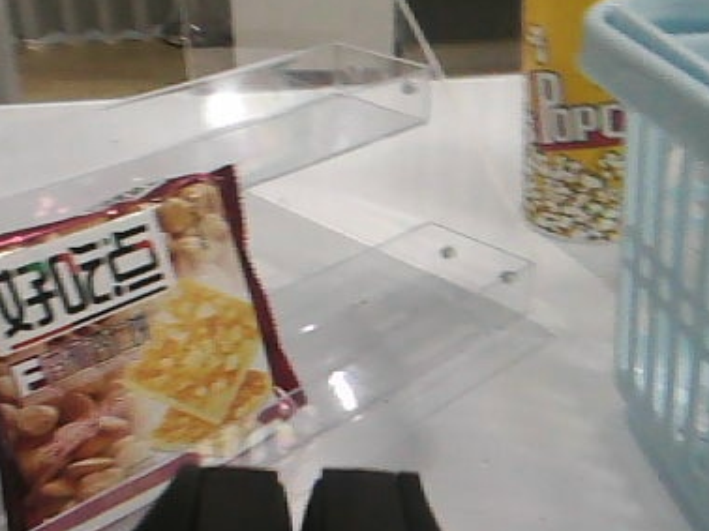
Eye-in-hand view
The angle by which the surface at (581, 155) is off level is 85 degrees.
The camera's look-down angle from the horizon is 27 degrees.
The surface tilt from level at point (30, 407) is 72 degrees.
